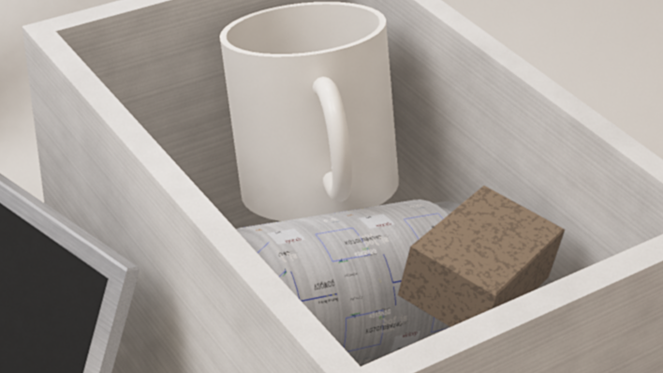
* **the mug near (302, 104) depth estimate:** 66.4 cm
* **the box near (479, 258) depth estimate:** 60.6 cm
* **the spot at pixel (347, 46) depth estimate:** 65.9 cm
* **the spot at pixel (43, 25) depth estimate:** 67.4 cm
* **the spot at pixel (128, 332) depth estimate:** 67.8 cm
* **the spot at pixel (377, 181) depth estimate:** 69.7 cm
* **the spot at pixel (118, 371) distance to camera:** 71.7 cm
